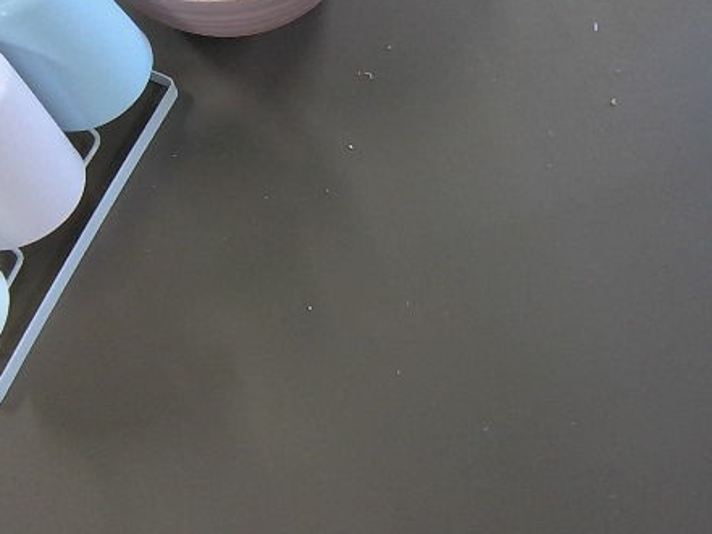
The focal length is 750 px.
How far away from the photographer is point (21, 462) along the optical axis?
429 mm

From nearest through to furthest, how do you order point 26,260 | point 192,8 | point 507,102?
point 192,8, point 26,260, point 507,102

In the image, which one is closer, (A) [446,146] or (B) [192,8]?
(B) [192,8]

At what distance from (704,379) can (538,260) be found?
119 millimetres

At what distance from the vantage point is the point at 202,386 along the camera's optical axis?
441 millimetres

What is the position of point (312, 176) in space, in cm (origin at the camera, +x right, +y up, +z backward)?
(-2.8, 5.8, -48.0)

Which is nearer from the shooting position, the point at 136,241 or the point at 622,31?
the point at 136,241

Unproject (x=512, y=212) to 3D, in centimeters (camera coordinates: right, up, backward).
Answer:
(9.9, 3.5, -47.3)

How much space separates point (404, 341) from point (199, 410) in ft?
0.410

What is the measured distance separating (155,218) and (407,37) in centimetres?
20.8

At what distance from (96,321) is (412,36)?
0.277 metres

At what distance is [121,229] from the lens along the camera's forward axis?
0.468 metres

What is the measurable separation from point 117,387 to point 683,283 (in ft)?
1.135

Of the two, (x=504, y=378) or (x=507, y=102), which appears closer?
(x=504, y=378)

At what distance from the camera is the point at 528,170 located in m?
0.482

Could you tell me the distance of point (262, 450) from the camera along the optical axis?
1.415ft

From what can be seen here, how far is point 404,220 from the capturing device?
0.471 m

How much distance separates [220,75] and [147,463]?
0.250 meters

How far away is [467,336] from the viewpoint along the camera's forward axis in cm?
45.1

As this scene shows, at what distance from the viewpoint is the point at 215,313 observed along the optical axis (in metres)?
0.454

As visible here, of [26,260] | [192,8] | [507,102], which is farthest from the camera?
[507,102]

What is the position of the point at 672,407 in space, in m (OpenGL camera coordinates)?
(0.185, -0.082, -0.439)

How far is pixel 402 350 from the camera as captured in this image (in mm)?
448
